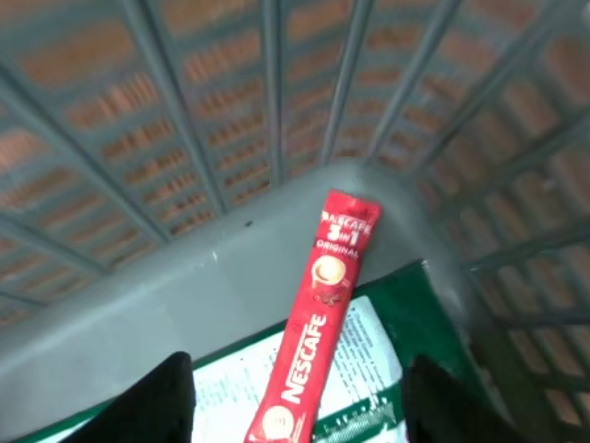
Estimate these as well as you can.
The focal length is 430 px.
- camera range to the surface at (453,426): 6.6 centimetres.
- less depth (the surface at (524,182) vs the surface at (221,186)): The surface at (524,182).
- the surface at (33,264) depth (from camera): 18.5 centimetres.
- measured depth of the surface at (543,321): 20.5 centimetres.
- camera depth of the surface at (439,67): 17.9 centimetres.
